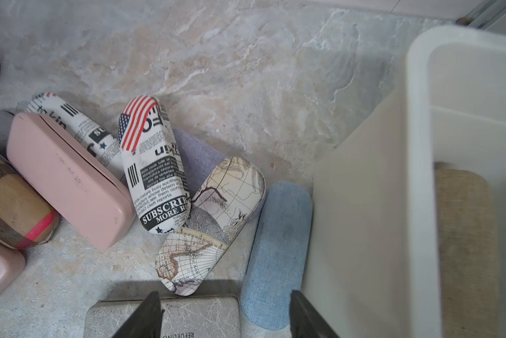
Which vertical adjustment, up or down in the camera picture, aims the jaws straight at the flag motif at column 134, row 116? up
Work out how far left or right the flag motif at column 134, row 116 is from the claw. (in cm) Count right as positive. -10.8
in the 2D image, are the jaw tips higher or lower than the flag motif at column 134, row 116 lower
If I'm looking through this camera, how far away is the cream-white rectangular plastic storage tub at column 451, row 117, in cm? 19.1
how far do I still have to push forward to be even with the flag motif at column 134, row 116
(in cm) 19.2
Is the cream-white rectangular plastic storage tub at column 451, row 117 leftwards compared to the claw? no
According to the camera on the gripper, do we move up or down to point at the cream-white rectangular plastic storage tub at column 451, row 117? up
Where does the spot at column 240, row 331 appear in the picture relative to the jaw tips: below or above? below
